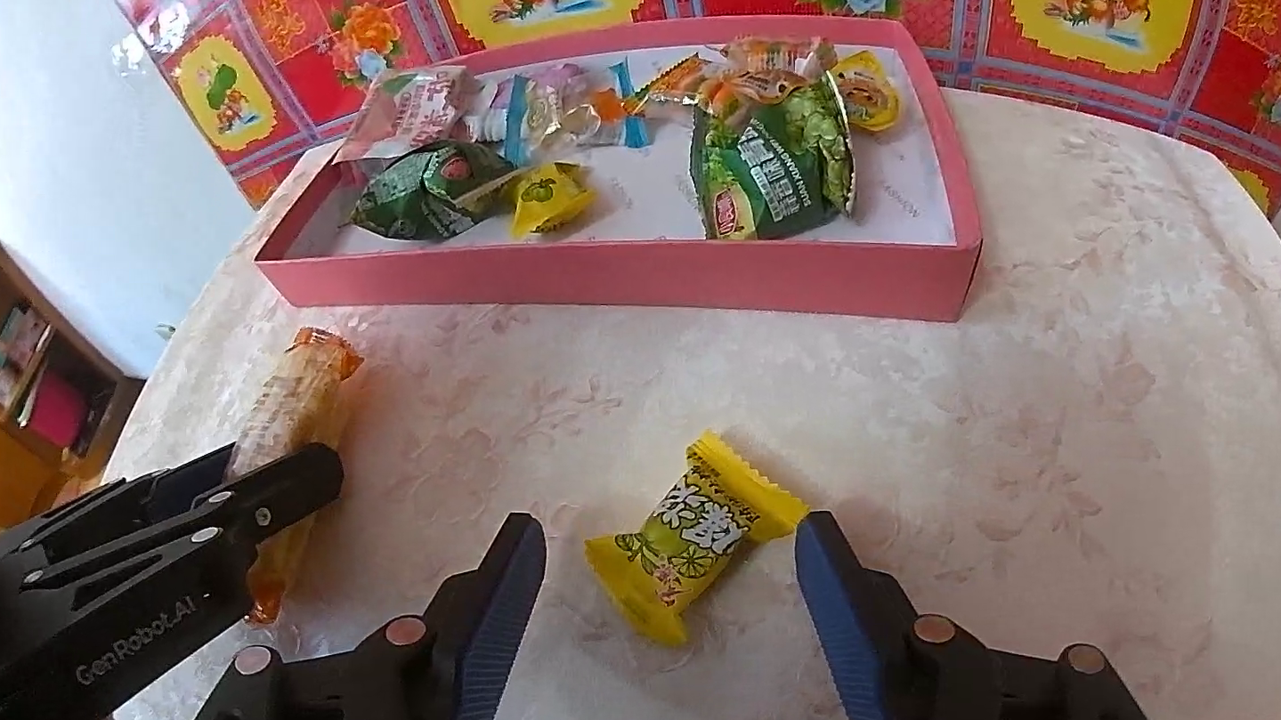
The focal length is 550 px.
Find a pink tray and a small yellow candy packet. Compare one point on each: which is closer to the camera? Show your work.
Pink tray: pixel (895, 280), depth ≈ 14.1 cm
Small yellow candy packet: pixel (722, 505), depth ≈ 11.6 cm
Comparison: 11.6 < 14.1
Closer to the camera: small yellow candy packet
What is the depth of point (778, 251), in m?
0.140
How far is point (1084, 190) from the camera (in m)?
0.173
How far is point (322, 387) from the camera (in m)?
0.151
